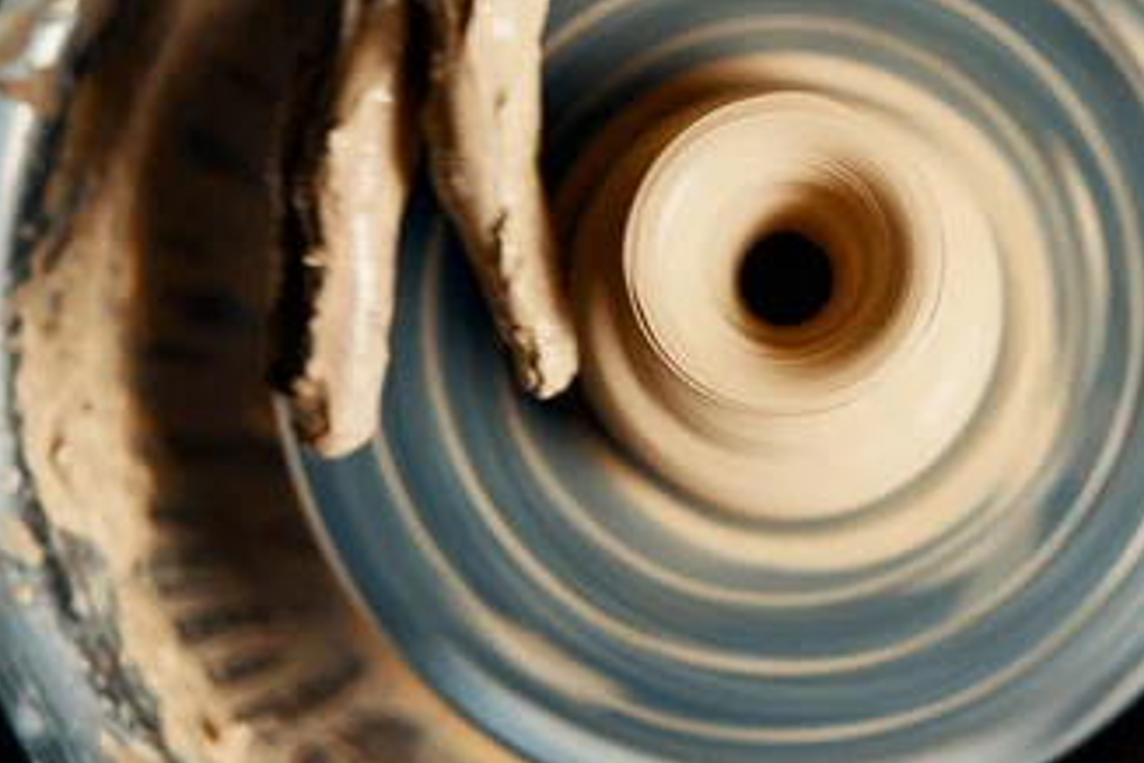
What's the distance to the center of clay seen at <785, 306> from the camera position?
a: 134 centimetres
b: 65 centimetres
b
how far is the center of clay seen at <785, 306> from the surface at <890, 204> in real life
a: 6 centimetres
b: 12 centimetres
a
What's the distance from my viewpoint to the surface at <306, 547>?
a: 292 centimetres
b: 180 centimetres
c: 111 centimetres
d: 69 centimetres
d
